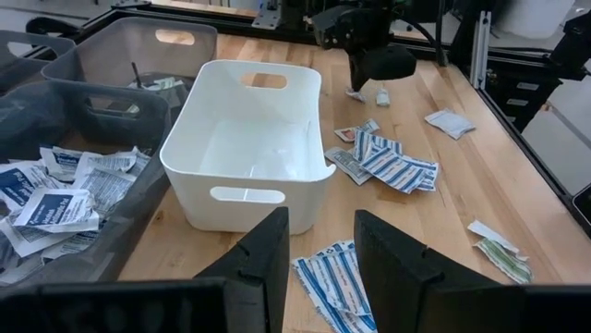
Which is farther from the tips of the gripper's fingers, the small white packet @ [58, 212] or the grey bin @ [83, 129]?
the grey bin
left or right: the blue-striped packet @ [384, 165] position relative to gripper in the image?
right
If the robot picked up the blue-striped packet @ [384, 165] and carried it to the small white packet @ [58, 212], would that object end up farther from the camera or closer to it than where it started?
closer
